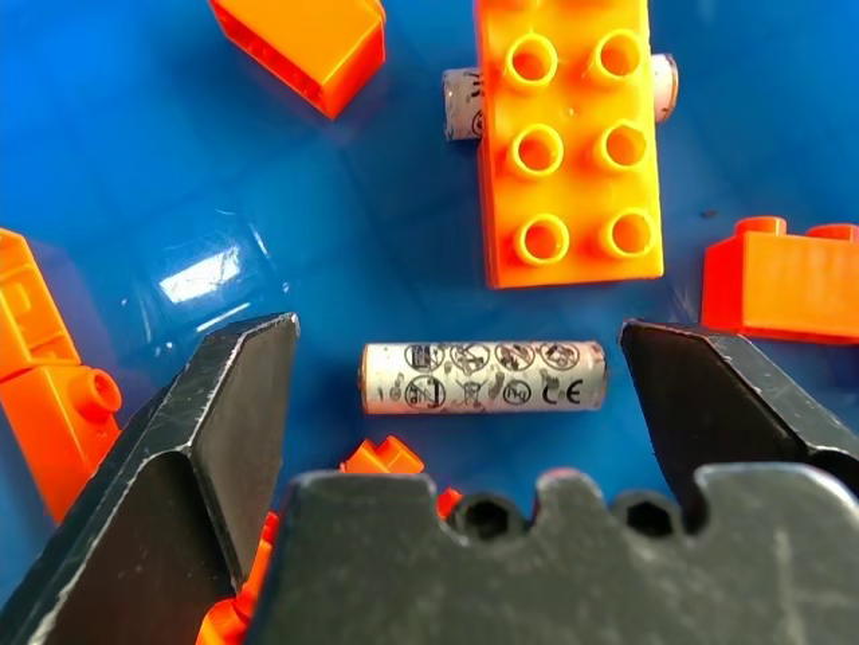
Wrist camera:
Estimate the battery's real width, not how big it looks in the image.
1.3 cm.
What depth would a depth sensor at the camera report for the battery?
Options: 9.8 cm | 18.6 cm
9.8 cm
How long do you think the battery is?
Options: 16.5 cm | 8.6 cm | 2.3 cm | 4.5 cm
4.5 cm
